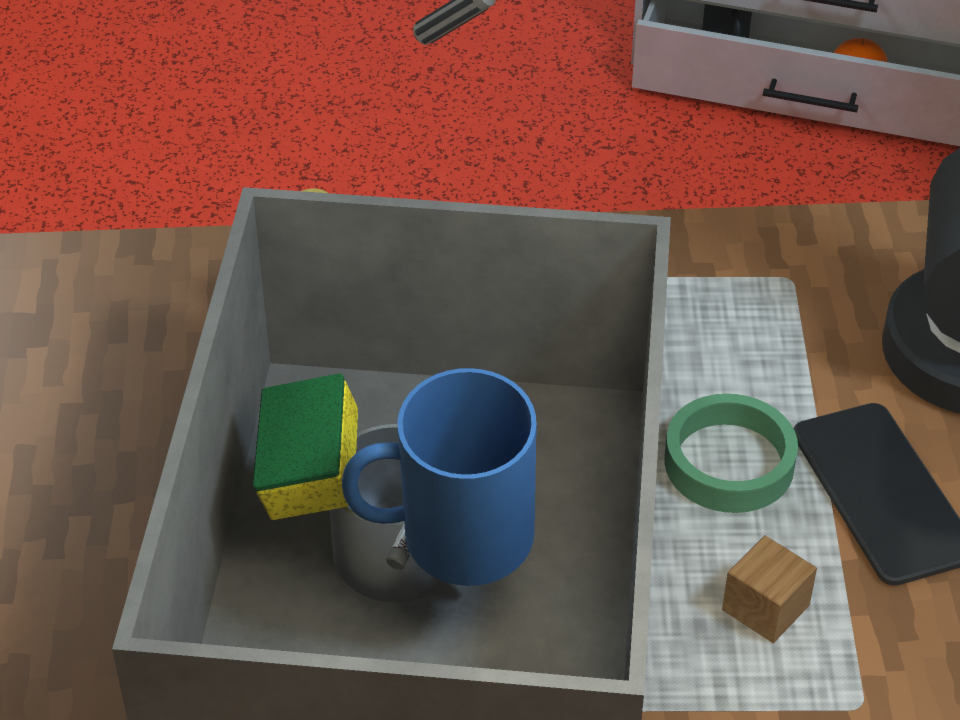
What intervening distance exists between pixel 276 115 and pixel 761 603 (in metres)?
1.73

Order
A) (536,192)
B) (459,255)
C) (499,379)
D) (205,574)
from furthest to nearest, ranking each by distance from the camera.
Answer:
(536,192)
(459,255)
(205,574)
(499,379)

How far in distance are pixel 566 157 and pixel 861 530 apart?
1.50 meters

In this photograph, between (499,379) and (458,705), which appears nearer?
(458,705)

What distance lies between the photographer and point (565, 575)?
138.5cm

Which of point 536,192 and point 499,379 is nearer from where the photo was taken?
point 499,379

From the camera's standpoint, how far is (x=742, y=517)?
56.11 inches

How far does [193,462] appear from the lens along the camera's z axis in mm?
1275

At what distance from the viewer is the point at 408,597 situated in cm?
136.6

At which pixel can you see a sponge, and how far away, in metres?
(304,445), 1.311 metres

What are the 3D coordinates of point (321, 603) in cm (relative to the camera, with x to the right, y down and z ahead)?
(-10.8, 16.5, 136.7)

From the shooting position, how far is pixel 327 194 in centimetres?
140.9

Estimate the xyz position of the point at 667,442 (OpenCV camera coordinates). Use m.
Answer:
(0.134, 0.059, 1.443)

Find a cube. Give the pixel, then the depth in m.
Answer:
[769,588], 1.327 m

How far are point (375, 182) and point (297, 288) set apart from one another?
1355 mm

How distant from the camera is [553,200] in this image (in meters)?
2.78

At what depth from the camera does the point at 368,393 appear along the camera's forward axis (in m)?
1.50

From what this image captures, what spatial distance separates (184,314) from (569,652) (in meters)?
0.43

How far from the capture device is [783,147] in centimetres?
286.4
